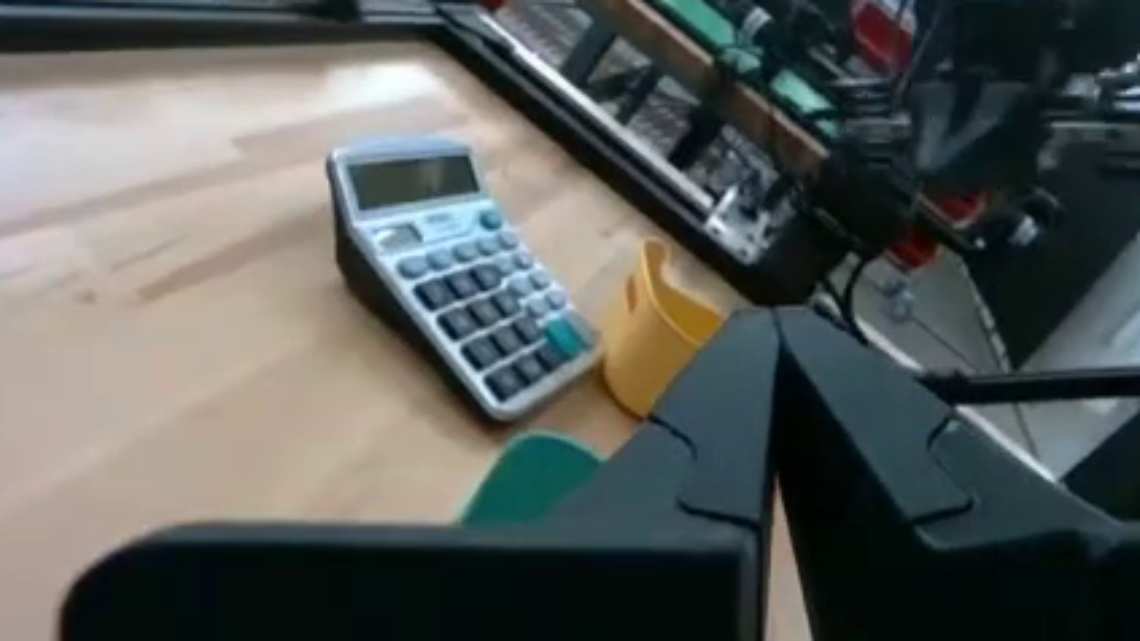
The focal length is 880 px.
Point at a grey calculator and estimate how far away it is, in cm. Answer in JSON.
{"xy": [446, 276], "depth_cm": 41.1}
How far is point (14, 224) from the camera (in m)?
0.304
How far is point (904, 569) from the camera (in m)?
0.061
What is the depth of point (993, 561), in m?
0.048
